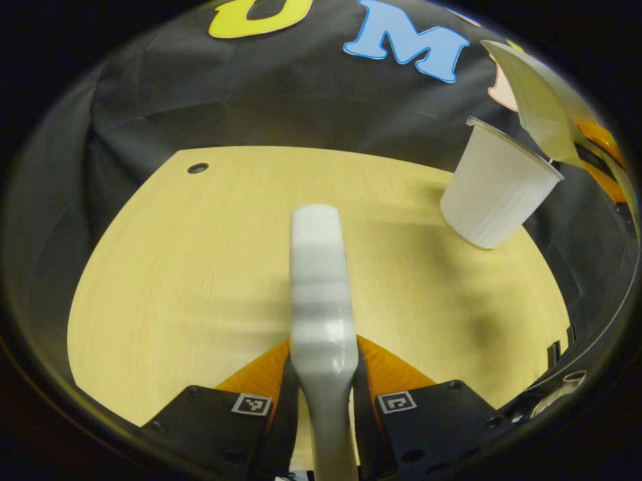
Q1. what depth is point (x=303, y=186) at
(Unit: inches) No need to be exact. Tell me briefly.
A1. The range from the camera to point (x=303, y=186) is 17 in.

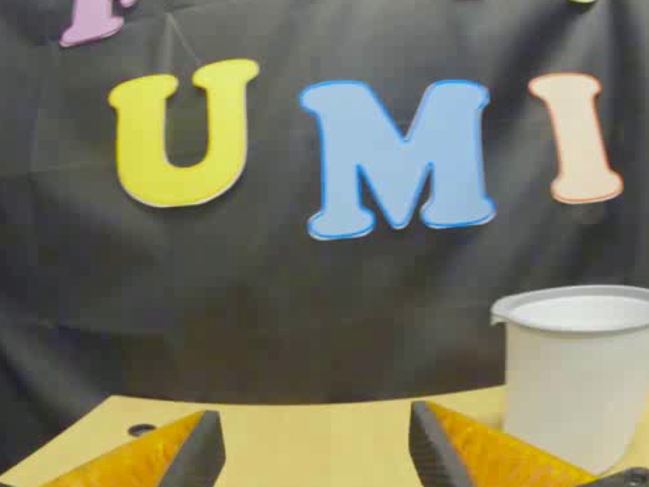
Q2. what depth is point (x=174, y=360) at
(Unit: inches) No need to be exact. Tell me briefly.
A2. The range from the camera to point (x=174, y=360) is 31 in.

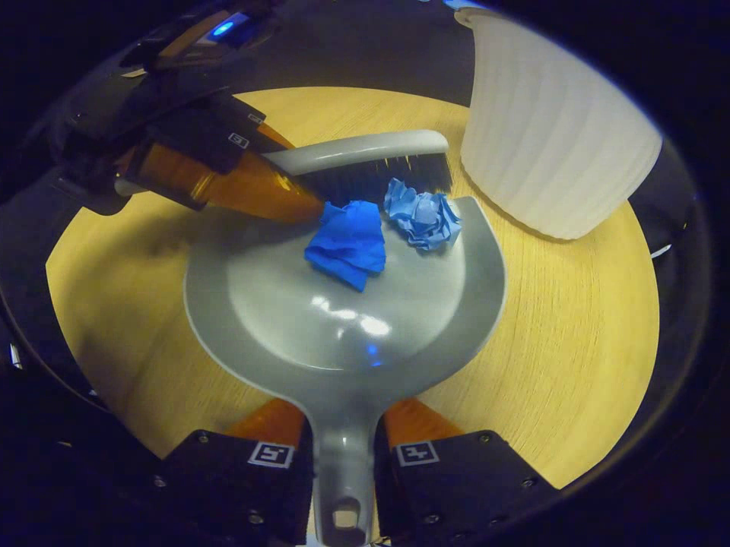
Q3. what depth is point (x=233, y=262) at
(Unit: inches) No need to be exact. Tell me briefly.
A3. The range from the camera to point (x=233, y=262) is 7 in.

